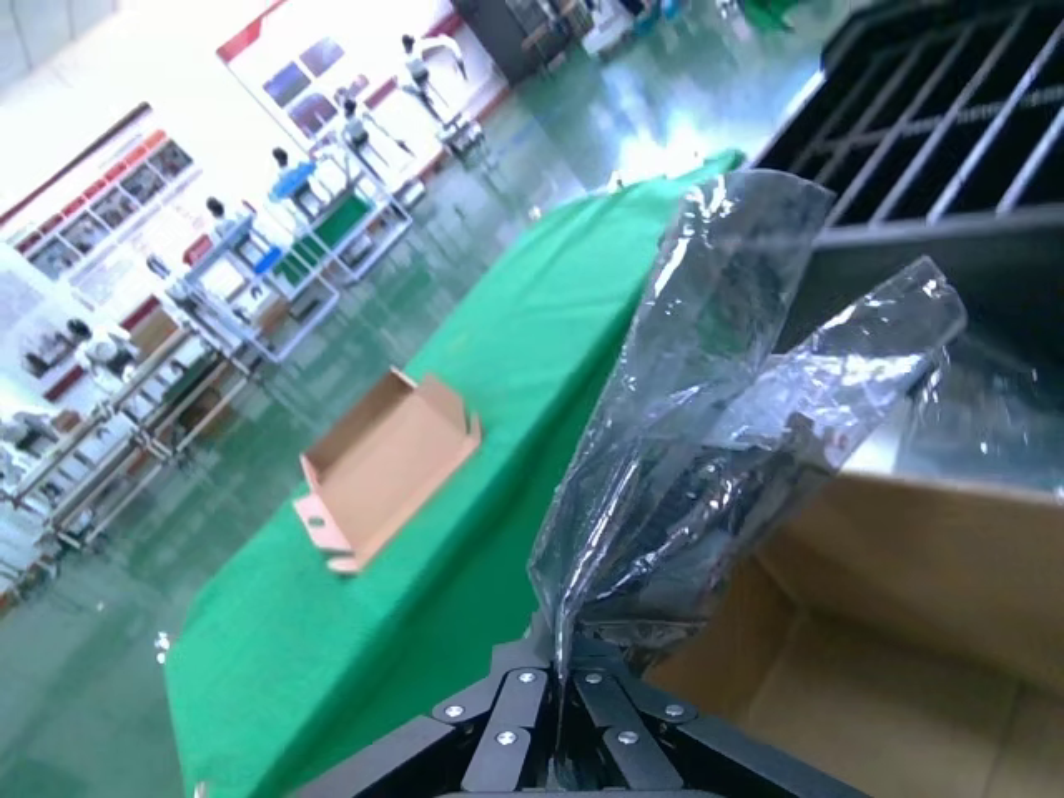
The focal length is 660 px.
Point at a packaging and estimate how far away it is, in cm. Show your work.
Pixel: (383, 461)
Edges: (310, 536), (447, 389)
Size in pixels = sqrt((447 - 310)**2 + (536 - 389)**2) = 201 px
Real size ~ 29.4 cm
Depth = focal length * real size / size in pixels = 660 * 29.4 / 201 = 96.5 cm
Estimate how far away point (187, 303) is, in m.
6.231
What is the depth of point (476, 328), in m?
1.235
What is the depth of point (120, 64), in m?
6.410
